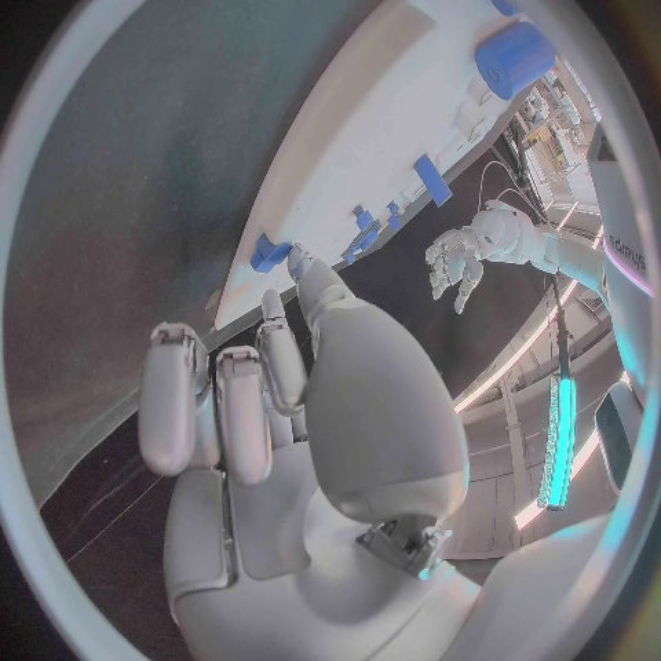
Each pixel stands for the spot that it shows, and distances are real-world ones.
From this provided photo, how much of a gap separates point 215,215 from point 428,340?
1220 millimetres

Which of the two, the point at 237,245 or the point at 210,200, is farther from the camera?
the point at 237,245

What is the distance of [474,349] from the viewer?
3.353ft

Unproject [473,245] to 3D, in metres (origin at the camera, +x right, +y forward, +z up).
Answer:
(0.312, 0.301, 0.142)

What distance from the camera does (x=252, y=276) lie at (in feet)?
0.461

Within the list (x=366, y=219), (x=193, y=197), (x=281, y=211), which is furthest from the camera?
(x=366, y=219)

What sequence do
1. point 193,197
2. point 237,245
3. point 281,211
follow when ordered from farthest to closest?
point 237,245, point 281,211, point 193,197

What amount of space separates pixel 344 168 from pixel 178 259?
0.092m

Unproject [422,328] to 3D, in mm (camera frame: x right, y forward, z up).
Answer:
(596, 1043, 8)

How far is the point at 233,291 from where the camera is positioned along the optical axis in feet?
0.442

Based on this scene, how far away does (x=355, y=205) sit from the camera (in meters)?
0.134

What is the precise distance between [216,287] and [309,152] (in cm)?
10.1

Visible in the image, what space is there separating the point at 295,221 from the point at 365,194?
70 millimetres

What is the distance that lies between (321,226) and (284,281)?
0.106m

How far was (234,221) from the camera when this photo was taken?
8.7cm

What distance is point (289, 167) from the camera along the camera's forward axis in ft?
0.233

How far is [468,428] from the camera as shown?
2084 mm

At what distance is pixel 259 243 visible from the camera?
10.6 centimetres

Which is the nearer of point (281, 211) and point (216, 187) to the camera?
point (216, 187)

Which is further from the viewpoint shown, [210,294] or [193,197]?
[210,294]

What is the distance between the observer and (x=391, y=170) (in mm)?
115

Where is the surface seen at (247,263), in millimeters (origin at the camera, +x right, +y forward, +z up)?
(-53, 119, 37)
